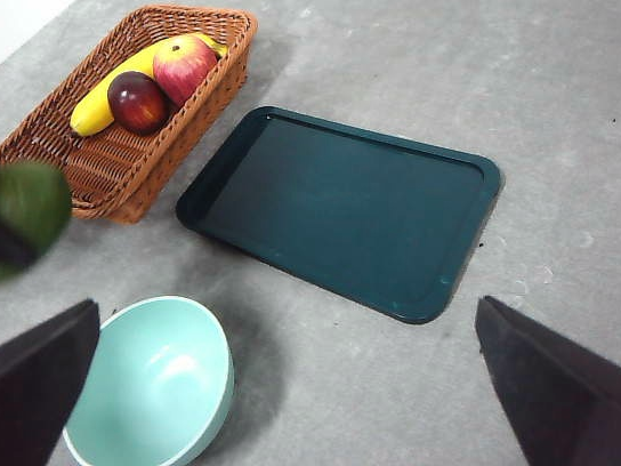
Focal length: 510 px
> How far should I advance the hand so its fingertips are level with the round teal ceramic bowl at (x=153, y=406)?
The forward offset of the round teal ceramic bowl from the gripper's fingertips along the tool axis is 7.7 inches.
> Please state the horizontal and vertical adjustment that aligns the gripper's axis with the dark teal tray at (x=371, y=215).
To line the gripper up with the dark teal tray at (x=371, y=215) in its own frame, it should move 2.8 inches right and 4.3 inches down.
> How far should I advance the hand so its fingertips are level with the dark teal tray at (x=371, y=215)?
The forward offset of the dark teal tray from the gripper's fingertips along the tool axis is 11.9 inches.
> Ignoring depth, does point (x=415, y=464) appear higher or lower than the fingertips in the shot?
Point (x=415, y=464) is lower in the shot.
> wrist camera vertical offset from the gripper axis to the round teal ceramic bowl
To line the gripper up with the round teal ceramic bowl in its own frame, it must move 8.5 inches down.
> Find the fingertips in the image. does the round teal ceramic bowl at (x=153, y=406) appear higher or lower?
In the image, the round teal ceramic bowl at (x=153, y=406) appears lower than the fingertips.
